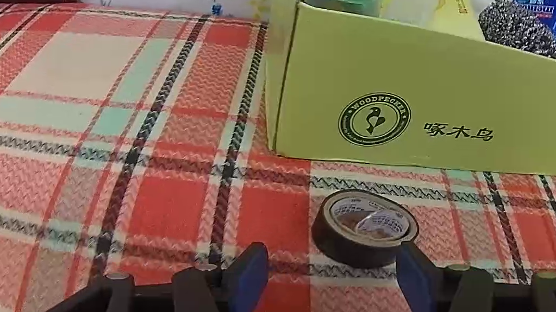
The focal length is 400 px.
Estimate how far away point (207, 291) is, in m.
0.086
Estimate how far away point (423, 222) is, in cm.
20.4
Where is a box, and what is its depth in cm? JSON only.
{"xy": [354, 87], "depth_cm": 18.1}
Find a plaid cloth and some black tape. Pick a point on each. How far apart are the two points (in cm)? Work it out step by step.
Plaid cloth: pixel (76, 140), depth ≈ 18.6 cm
Black tape: pixel (345, 209), depth ≈ 17.8 cm
Gap in the image plane ≈ 14.6 cm
Depth gap = 18.6 - 17.8 = 0.8 cm
Total distance = √(gap in the image plane² + depth gap²) = √(14.6² + 0.8²) = 14.6 cm
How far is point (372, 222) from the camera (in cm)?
17.7
